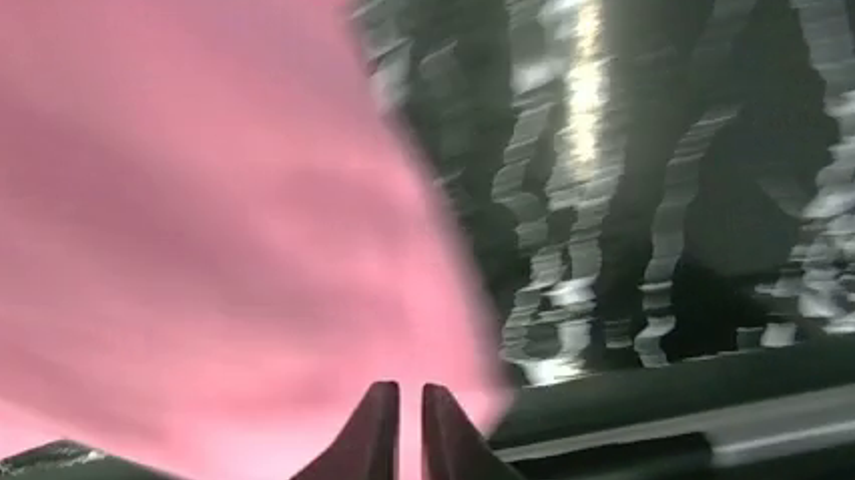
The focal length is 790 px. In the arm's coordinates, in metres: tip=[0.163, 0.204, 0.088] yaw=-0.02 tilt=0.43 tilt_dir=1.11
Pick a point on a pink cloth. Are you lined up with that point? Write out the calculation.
Pink cloth: at (95, 195)
Going straight down, the gripper lands at: (358, 250)
Gap right in the picture ≈ -0.063 m
Gap up in the picture ≈ 0.023 m
Picture right, in the arm's axes = (cos(yaw), sin(yaw)) = (cos(-0.02), sin(-0.02)) = (1.000, -0.020)
Picture up, in the arm's axes = (-sin(yaw), cos(yaw)) = (0.020, 1.000)
Move = gap right · picture right + gap up · picture up = -0.063 · (1.000, -0.020) + 0.023 · (0.020, 1.000) = (-0.063, 0.024) m
Goal = tip + move = (0.163, 0.204) + (-0.063, 0.024) = (0.100, 0.228) m
Length of the move = √((-0.063)² + 0.024²) = 0.067 m
Lined up (within 0.02 m)? 0.067 ≥ 0.02, so no
